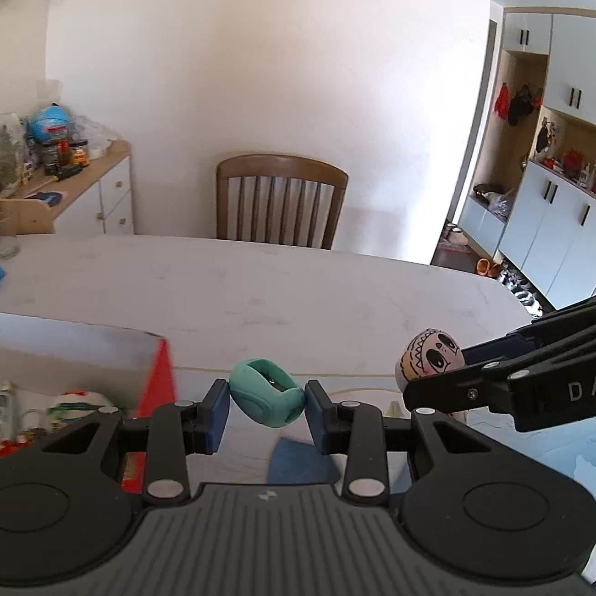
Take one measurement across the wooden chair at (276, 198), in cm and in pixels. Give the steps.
Physical span ≈ 43.9 cm
Edge pixels: (215, 193), (342, 205)
Span in the image = √((342 − 215)² + (205 − 193)²) = 128 px
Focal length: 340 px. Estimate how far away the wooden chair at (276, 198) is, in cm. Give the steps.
Depth = focal length × physical span / span in the image = 340 × 43.9 / 128 = 116.6 cm
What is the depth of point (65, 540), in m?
0.040
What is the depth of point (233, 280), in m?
0.520
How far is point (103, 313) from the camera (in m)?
0.429
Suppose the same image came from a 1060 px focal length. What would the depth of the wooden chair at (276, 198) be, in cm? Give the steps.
Depth = focal length × physical span / span in the image = 1060 × 43.9 / 128 = 363.5 cm
